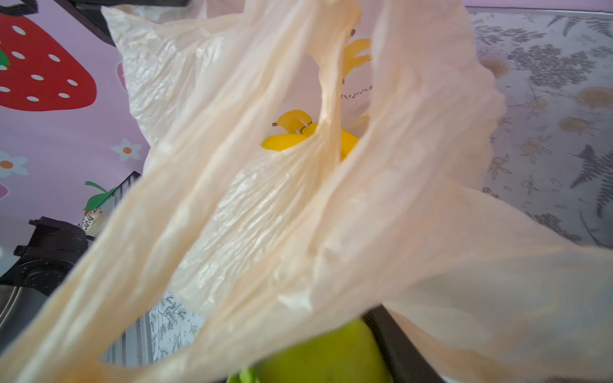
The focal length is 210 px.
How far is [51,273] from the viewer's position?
0.313 m

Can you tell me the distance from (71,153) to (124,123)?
13.2 cm

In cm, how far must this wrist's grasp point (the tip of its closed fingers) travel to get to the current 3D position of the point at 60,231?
44.9

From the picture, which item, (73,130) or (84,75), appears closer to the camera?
(84,75)

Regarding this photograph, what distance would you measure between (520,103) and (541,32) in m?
0.121

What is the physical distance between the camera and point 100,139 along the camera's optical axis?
21.20 inches

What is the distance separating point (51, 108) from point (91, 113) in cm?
6.1

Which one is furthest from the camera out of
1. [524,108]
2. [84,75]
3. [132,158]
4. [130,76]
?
[132,158]

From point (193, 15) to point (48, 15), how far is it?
54.7 centimetres

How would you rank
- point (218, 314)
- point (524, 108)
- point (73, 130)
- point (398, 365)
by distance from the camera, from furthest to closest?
1. point (73, 130)
2. point (524, 108)
3. point (218, 314)
4. point (398, 365)

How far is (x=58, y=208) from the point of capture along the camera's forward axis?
0.565m

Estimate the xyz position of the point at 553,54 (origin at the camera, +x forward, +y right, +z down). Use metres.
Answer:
(0.266, 0.310, -0.154)

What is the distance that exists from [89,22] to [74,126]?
1.719 ft

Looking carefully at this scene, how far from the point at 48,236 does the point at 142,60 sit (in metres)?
0.378

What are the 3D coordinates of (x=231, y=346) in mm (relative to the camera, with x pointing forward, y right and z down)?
(72, -24, 50)

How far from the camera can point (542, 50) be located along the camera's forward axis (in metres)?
0.273

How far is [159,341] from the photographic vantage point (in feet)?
1.015

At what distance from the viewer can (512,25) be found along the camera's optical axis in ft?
1.018

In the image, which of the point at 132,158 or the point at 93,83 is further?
the point at 132,158

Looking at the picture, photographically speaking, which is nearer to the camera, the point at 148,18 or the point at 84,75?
the point at 148,18

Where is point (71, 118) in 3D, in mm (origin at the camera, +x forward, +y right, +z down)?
(490, -531, -147)

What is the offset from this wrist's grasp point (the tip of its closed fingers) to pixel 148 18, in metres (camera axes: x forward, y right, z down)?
(0.036, -0.093, -0.146)

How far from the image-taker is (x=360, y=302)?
66 mm

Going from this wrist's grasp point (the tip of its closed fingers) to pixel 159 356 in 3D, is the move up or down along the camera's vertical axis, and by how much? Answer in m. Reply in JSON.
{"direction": "down", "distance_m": 0.171}

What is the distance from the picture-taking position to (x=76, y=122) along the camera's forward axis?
0.499m

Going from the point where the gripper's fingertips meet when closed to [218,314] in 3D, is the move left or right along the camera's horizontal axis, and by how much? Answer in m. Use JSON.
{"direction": "left", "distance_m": 0.032}

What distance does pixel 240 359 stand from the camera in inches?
2.79
